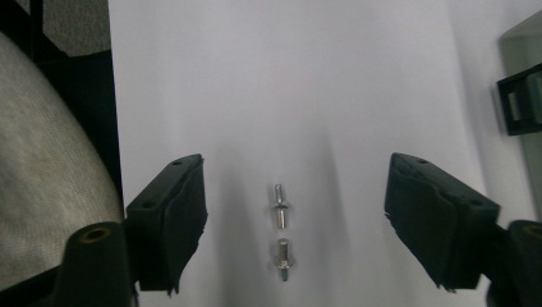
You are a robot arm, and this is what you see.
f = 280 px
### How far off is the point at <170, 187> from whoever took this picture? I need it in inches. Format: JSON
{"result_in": 2.9}

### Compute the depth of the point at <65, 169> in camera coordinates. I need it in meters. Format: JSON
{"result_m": 0.166}

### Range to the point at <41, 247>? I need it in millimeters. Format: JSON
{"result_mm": 145}

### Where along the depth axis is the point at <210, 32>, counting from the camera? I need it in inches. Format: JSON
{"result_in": 5.2}

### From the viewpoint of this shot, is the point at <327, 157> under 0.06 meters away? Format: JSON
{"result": false}

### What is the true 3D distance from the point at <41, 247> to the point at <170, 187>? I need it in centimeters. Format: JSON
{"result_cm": 12.5}

